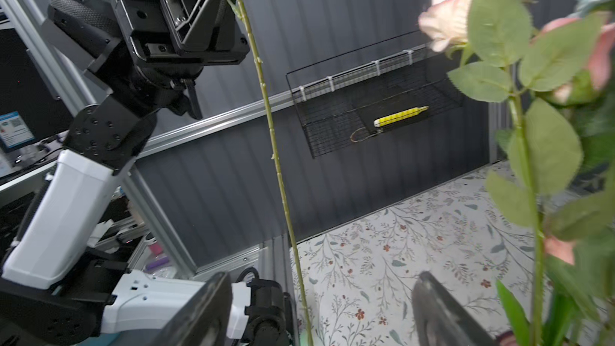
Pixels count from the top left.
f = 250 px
- To approach the pink rose @ (442,21) from its side facing toward the gripper, should you come in from the left or right, in the camera's view?
- left
- Going by the picture, should the pink rose @ (442,21) be shifted right or left to make it less off-centre?
- left
